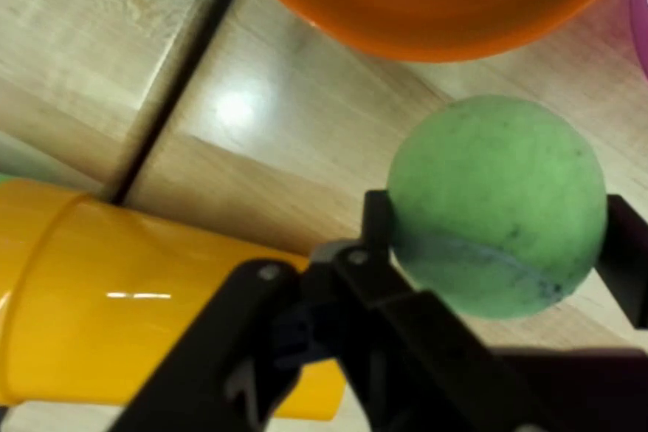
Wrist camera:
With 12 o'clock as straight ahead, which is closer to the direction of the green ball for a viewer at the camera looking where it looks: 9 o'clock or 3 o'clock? 3 o'clock
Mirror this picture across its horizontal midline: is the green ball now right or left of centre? right
